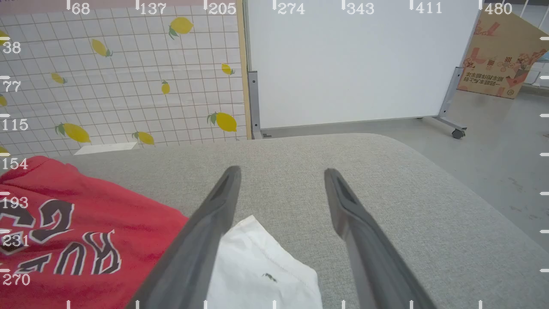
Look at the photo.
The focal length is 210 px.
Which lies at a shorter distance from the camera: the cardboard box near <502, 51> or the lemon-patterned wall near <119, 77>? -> The lemon-patterned wall
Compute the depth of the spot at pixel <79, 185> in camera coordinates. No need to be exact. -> 25 cm
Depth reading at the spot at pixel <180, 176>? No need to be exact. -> 31 cm
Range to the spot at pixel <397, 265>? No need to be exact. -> 6 cm
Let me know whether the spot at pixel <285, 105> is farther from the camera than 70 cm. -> Yes
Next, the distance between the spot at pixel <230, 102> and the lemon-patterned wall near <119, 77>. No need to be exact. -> 40 cm
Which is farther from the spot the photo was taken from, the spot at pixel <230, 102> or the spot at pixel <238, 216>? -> The spot at pixel <230, 102>
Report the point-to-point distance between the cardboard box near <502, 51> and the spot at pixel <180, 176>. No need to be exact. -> 252 cm
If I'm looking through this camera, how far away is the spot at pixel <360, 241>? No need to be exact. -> 7 cm
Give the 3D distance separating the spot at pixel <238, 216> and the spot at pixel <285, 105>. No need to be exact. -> 92 cm
